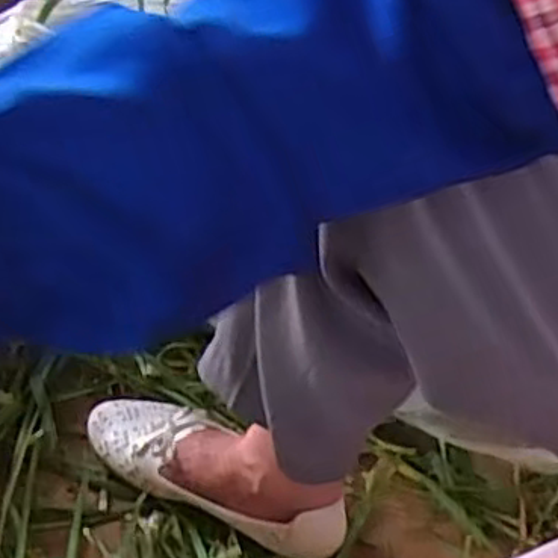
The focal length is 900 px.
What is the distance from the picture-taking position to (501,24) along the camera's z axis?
272mm

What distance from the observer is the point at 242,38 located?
0.874ft

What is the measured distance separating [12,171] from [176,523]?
0.531m

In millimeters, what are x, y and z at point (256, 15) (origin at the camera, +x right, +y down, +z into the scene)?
(-7, -79, 272)

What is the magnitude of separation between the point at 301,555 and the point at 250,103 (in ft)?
1.675

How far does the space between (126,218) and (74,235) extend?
0.051 feet

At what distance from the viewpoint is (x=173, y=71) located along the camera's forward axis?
25.6cm

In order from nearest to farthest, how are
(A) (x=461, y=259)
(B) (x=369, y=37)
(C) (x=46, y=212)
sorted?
1. (C) (x=46, y=212)
2. (B) (x=369, y=37)
3. (A) (x=461, y=259)

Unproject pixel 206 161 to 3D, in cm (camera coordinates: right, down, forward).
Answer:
(-2.1, -3.4, 26.0)

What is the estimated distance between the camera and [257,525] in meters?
0.689

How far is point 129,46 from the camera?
10.26 inches

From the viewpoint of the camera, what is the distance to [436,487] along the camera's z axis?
0.779 m

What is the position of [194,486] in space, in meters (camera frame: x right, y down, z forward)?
(-0.067, 0.163, 0.703)

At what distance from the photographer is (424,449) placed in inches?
31.35

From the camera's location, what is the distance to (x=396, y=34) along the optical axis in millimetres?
271

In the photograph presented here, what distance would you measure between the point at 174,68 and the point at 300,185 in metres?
0.055

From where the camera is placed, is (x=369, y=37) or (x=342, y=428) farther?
(x=342, y=428)

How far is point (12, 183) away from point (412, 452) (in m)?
0.612

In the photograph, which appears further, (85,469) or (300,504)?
(85,469)

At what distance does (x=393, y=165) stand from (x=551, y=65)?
57 millimetres

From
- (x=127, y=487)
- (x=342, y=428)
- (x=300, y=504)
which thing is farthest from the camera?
(x=127, y=487)

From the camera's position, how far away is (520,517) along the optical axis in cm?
76.8

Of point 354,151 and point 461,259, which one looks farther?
point 461,259
